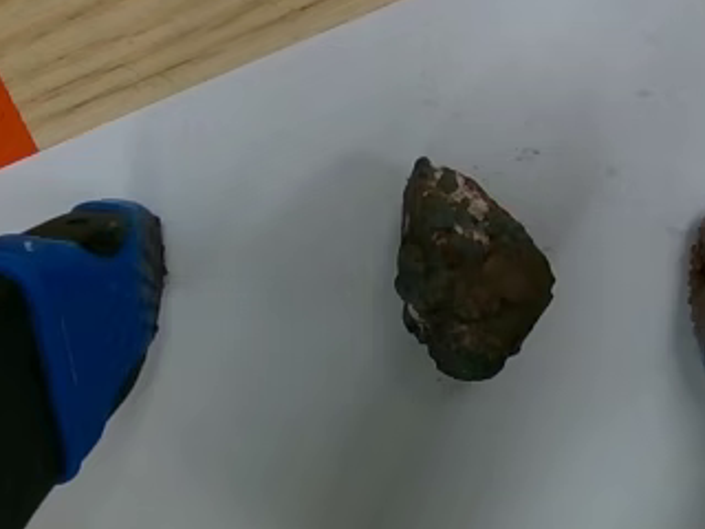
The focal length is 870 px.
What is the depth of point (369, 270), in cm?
11.9
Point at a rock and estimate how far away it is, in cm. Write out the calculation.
Position in the image: (474, 276)
Edge pixels: (401, 218), (523, 339)
Size in the image = sqrt((523 - 401)^2 + (339 - 218)^2) = 172 px
True size: about 2.0 cm
Distance from the camera = focal length * true size / size in the image = 870 * 2.0 / 172 = 10.1 cm
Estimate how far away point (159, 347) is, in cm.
12.3
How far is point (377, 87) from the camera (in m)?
0.111
